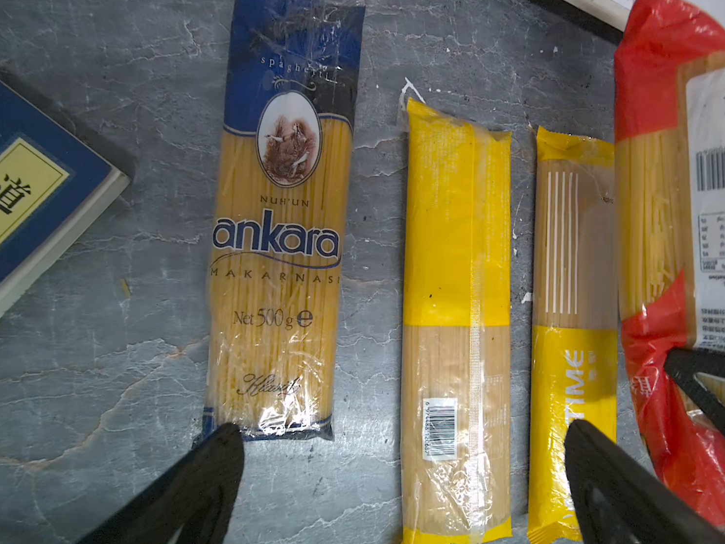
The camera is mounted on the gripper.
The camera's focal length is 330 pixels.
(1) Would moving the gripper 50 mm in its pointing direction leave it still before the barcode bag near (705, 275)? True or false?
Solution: true
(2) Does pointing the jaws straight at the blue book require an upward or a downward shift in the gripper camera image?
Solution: up
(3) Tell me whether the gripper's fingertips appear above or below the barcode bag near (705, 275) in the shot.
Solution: below
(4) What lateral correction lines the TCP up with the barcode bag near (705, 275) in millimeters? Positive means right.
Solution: 169
